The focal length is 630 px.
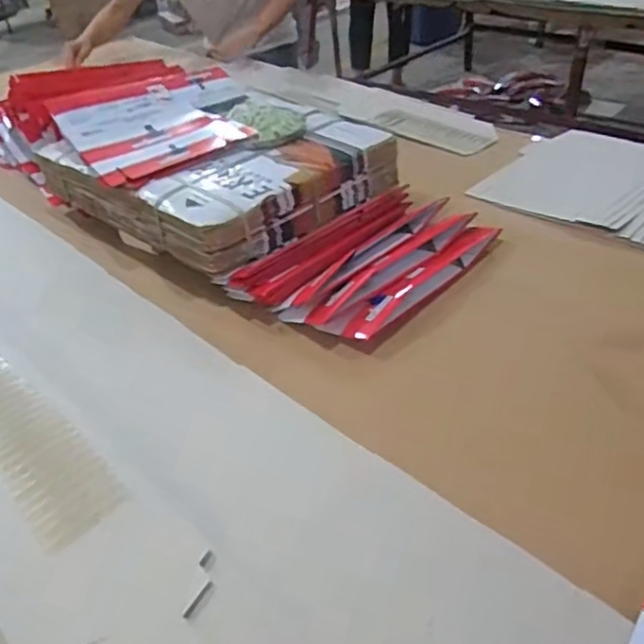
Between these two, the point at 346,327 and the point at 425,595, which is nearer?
the point at 425,595

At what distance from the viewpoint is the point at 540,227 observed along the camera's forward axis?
0.972m

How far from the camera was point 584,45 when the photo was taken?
213.2cm

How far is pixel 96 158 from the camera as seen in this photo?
3.308ft

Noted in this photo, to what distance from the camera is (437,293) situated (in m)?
0.854

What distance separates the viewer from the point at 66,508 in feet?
2.007

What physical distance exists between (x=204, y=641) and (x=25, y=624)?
0.150 m

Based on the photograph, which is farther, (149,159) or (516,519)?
(149,159)

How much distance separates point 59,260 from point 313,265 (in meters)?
0.421

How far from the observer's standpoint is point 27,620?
0.520 m

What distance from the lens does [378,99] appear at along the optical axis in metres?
1.592

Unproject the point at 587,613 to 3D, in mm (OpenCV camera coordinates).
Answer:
(210, 230, 500)

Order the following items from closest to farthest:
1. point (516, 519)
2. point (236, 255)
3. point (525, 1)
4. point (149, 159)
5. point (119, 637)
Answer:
point (119, 637) < point (516, 519) < point (236, 255) < point (149, 159) < point (525, 1)

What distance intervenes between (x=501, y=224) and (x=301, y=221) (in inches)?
12.05

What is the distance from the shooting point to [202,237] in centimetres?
88.0

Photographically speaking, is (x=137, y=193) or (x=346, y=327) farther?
(x=137, y=193)

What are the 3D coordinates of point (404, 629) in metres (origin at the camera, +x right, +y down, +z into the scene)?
(0.066, 0.244, 0.503)

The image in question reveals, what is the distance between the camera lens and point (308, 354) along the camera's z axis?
31.90 inches

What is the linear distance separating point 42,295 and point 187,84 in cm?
49.7

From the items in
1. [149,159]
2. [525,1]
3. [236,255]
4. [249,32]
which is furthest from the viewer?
[525,1]

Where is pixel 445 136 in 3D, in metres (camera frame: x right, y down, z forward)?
(0.254, -0.383, 1.309)

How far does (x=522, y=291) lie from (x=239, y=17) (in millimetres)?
1476

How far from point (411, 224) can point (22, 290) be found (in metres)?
0.591
